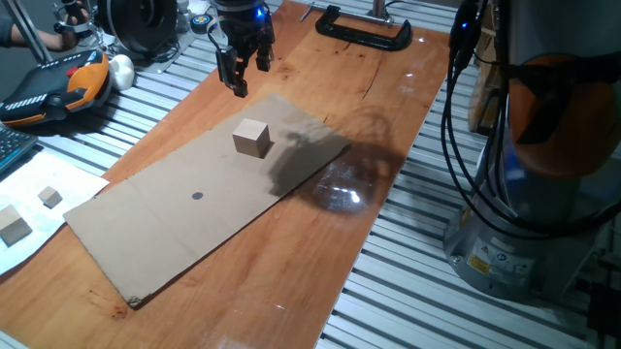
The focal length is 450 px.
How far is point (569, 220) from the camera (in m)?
0.655
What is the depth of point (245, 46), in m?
0.764
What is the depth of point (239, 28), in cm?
72.3
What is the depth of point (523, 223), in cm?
65.7
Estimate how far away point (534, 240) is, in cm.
66.8
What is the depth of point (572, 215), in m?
0.654
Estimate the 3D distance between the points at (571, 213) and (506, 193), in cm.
9.5
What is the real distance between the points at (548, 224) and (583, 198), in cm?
6.6
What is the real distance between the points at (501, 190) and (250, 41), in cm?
47.9
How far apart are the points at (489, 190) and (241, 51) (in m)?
0.464
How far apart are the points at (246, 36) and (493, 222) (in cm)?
49.2
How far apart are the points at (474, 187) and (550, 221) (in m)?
0.121
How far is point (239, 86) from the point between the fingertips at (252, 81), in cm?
5.7
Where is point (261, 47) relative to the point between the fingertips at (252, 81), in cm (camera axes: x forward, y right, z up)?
-3.8, 2.1, 5.6
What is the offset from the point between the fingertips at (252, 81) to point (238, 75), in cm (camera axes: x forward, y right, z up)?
-7.1, -1.6, -0.3
